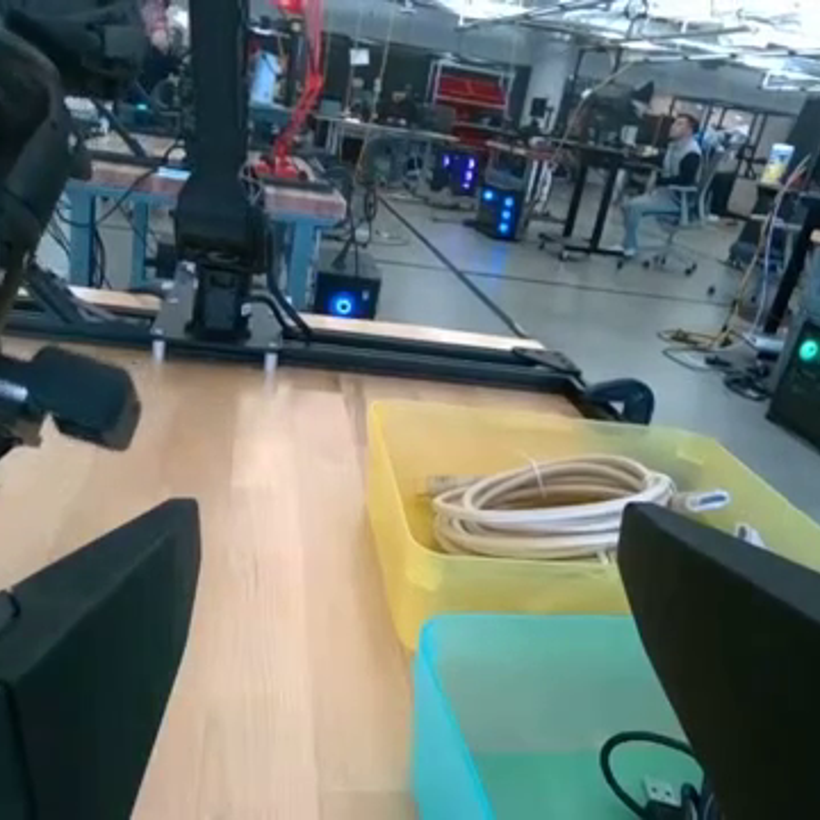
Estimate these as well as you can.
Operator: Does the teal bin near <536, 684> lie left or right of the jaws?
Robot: I'd say right.
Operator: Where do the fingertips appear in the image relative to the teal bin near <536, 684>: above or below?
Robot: In the image, the fingertips are above the teal bin near <536, 684>.
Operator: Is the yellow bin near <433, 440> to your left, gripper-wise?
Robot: no
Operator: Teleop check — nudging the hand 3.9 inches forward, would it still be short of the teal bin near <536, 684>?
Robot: yes
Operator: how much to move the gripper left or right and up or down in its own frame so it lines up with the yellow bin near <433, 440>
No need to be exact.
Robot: Move 0.05 meters right and 0.14 meters down.
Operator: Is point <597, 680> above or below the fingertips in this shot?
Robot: In the shot, point <597, 680> is below the fingertips.
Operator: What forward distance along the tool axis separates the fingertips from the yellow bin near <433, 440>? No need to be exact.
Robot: Around 0.37 meters to go.
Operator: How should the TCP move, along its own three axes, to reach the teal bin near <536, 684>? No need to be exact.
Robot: Go 0.07 meters right, 0.17 meters down and 0.16 meters forward.
